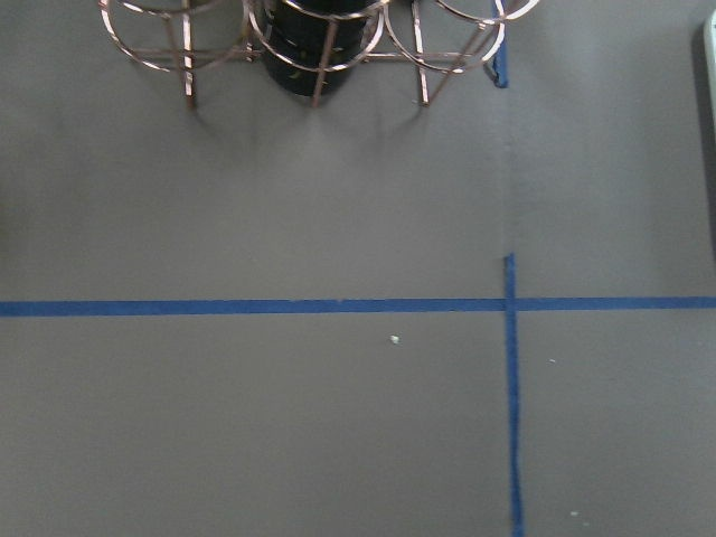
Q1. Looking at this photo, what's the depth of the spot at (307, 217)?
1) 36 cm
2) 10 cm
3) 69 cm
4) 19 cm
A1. 1)

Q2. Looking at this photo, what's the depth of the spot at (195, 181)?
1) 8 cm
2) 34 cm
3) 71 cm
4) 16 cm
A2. 2)

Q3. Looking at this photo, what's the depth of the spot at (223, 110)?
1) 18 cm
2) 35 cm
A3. 2)

